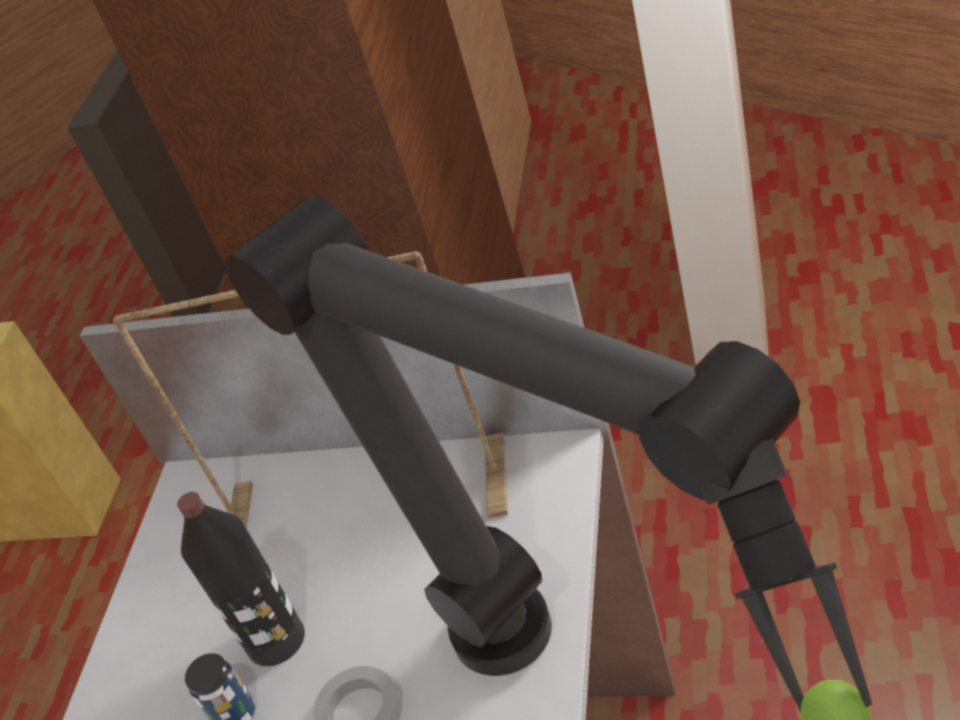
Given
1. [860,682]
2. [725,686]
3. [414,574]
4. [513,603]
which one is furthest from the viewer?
[725,686]

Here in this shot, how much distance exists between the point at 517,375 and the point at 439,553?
383 mm

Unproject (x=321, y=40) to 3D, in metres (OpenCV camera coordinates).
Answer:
(-0.291, -0.587, 2.226)

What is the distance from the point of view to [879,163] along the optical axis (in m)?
3.409

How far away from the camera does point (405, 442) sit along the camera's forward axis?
1.395m

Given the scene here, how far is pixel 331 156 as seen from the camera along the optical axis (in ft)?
7.895

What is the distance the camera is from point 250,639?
1648 millimetres

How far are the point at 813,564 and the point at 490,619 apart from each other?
516 mm

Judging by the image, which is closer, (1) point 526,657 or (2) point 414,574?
(1) point 526,657

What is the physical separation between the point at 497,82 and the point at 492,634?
2347 millimetres

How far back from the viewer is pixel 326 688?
1613mm

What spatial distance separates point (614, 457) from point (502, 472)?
196mm

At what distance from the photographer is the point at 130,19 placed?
224.3cm

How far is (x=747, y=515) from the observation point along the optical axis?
1.107 m

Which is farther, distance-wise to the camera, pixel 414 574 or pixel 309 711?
pixel 414 574

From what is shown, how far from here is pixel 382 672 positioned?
1610 millimetres

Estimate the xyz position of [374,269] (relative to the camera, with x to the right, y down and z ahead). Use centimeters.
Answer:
(-10.8, -9.3, 124.3)
